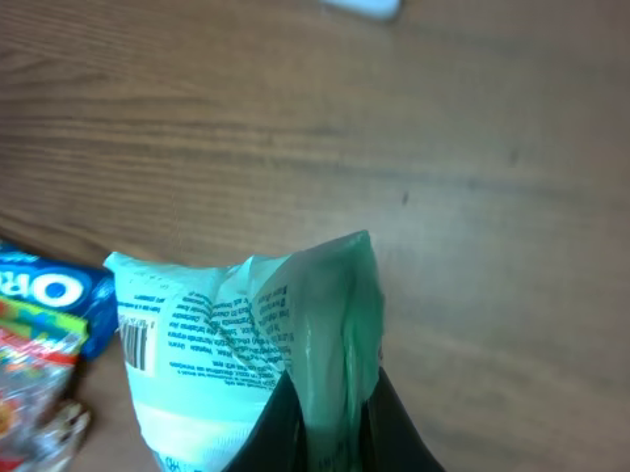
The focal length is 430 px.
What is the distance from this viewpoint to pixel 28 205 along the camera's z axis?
325 mm

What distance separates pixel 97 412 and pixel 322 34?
31.3 centimetres

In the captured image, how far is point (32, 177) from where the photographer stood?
1.075ft

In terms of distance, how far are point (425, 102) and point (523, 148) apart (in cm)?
7.4

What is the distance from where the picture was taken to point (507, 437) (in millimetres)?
265

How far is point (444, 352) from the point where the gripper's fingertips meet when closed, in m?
0.203

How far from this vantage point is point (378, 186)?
29.5 centimetres

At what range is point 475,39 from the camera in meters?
0.300

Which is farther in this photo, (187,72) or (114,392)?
(187,72)

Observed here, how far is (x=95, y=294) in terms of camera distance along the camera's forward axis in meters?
0.277

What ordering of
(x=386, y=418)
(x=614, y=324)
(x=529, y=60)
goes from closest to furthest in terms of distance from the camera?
(x=386, y=418)
(x=614, y=324)
(x=529, y=60)

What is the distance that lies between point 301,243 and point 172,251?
0.092 meters

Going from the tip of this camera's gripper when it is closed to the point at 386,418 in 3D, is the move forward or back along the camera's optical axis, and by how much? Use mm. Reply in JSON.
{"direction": "back", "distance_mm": 27}

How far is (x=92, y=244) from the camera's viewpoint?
1.033ft

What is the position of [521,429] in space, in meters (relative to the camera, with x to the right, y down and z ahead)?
(0.132, 0.124, 0.264)

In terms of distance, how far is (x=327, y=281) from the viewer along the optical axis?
85 millimetres

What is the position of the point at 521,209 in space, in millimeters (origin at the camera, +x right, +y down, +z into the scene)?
(140, -18, 281)

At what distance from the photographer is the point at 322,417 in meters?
0.074

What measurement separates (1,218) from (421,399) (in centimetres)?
33.0

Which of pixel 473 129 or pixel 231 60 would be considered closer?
pixel 473 129

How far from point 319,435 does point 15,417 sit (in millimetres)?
276

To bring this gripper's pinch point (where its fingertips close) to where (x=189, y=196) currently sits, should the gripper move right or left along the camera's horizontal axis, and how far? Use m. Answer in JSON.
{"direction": "left", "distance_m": 0.094}

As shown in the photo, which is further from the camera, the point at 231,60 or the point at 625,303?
the point at 231,60

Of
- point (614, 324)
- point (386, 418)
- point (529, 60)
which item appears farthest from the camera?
point (529, 60)

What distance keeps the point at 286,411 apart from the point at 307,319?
0.017 m

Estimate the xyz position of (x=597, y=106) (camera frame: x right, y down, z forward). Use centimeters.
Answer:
(19.6, -9.0, 28.4)

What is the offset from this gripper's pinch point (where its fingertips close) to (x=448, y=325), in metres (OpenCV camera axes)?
(0.084, 0.025, 0.183)
